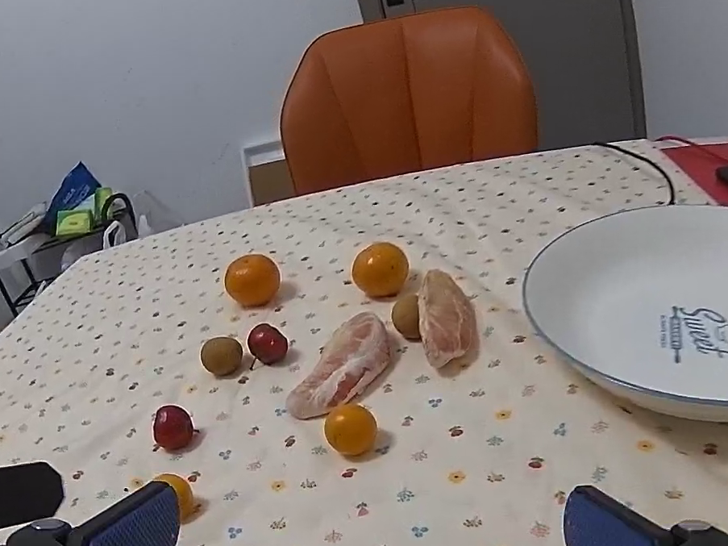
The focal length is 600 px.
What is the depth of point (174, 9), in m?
1.75
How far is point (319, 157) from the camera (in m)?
1.10
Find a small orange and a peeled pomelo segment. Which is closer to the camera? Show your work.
Small orange: pixel (251, 280), depth: about 45.3 cm
Peeled pomelo segment: pixel (359, 352), depth: about 34.5 cm
Compare the depths: 34.5 < 45.3
Answer: peeled pomelo segment
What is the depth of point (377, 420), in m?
0.32
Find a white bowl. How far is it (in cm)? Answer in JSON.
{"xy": [695, 312], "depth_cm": 32.2}
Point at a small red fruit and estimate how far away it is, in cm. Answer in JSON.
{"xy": [171, 429], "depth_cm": 33.0}
